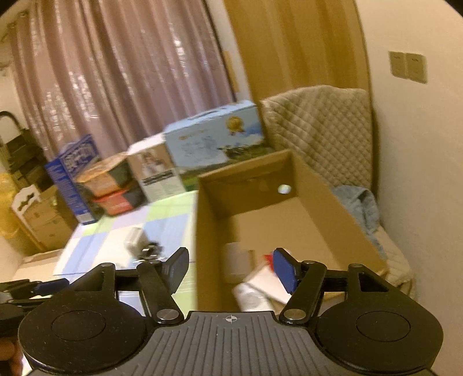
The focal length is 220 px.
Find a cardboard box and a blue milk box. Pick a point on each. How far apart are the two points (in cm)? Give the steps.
Cardboard box: pixel (155, 171), depth ≈ 63.5 cm
Blue milk box: pixel (214, 138), depth ≈ 59.8 cm
Gap in the image plane ≈ 20.4 cm
Depth gap = 63.5 − 59.8 = 3.7 cm
Total distance = √(gap in the image plane² + depth gap²) = √(20.4² + 3.7²) = 20.7 cm
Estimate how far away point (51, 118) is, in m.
1.33
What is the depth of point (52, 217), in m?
1.04
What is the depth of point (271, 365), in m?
0.04
